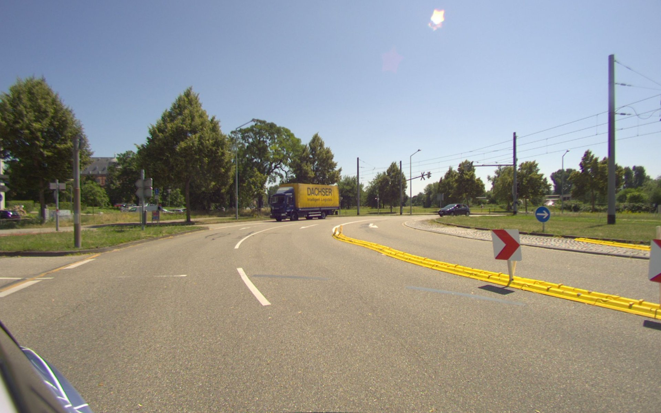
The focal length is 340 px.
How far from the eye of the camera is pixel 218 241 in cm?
1311

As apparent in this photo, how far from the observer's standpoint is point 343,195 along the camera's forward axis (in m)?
39.0

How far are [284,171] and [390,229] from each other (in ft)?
128

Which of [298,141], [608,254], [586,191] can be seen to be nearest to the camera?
[608,254]

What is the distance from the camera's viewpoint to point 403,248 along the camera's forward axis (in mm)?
9321

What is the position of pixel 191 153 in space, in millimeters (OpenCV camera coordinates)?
(-11123, -4197, 28550)

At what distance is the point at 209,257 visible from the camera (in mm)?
9010

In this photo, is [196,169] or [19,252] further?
[196,169]

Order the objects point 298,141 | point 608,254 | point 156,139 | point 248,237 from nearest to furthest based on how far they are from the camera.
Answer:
point 608,254 → point 248,237 → point 156,139 → point 298,141

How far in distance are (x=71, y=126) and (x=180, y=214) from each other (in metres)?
13.9

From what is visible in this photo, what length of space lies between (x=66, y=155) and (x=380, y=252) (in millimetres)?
29959

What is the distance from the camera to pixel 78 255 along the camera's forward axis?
1004 cm

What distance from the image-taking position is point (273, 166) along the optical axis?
4747cm

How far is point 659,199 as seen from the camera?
6311 cm

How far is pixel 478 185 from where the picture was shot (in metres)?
58.4

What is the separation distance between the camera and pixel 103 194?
191 feet

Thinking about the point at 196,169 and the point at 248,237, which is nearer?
the point at 248,237

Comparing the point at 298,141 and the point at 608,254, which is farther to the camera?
the point at 298,141

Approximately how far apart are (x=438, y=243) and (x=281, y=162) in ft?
157

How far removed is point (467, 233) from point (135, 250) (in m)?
11.9

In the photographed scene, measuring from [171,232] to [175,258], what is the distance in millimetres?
9527

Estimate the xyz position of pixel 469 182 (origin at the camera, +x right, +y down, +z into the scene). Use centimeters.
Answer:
(2562, -396, 6129)

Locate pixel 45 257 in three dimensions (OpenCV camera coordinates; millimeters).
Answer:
(-7952, 1453, 9755)
